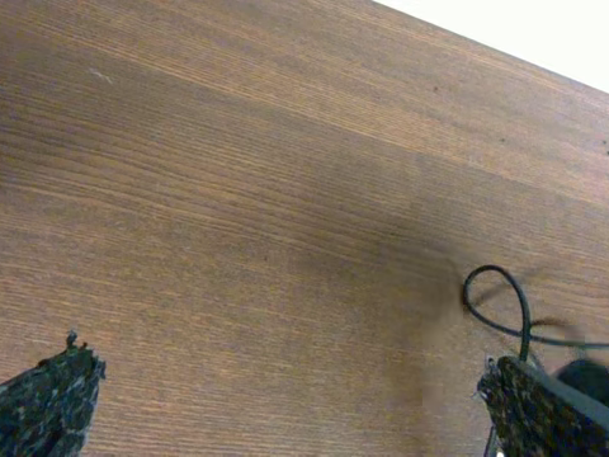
Does the gap between the lens and the spot at pixel (28, 427) exceed 40 mm? Write 1 for yes and 0 for no. 1
Give me the range from the camera to the spot at pixel (168, 193). I need it in mm. No need to be exact. 261 mm
What's the depth of the spot at pixel (64, 149) in this frame? I need it in mm. No need to be exact. 250 mm
Depth of the spot at pixel (28, 429) from the viewer? I need it in mm. No need to be exact. 71 mm
